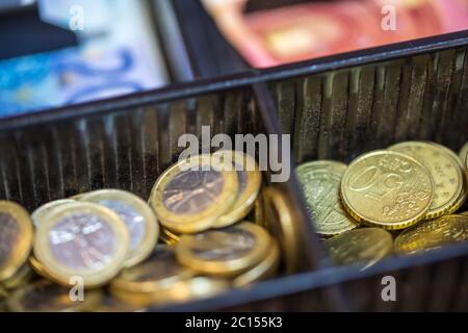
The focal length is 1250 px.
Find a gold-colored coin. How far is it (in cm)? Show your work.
Position in the image: (81, 244)
Edges: (34, 245), (128, 242)
Size in pixels = √((128 - 34)² + (245 - 242)²) = 94 px
True size ≈ 2.3 cm
Depth = focal length × true size / size in pixels = 1250 × 2.3 / 94 = 30.6 cm
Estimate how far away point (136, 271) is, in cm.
30.5
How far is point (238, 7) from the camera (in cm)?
41.8
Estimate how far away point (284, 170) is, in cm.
30.6
